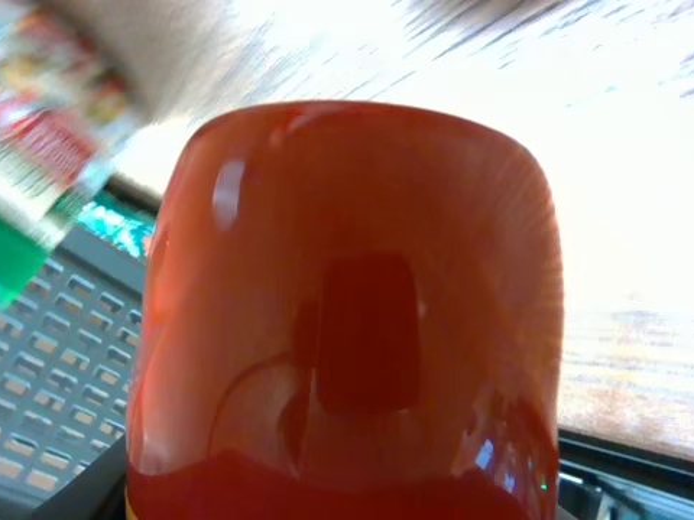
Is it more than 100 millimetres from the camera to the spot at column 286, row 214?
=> No
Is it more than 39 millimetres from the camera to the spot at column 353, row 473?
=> Yes
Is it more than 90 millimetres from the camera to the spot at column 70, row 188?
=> Yes
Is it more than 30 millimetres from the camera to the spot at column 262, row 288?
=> Yes
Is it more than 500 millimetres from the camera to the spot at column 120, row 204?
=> No
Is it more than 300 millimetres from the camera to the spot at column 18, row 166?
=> No
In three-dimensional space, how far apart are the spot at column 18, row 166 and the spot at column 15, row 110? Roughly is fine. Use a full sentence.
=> Measured point to point, the spot at column 18, row 166 and the spot at column 15, row 110 are 16 millimetres apart.
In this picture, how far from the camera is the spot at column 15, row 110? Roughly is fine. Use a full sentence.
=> The camera is separated from the spot at column 15, row 110 by 127 millimetres.
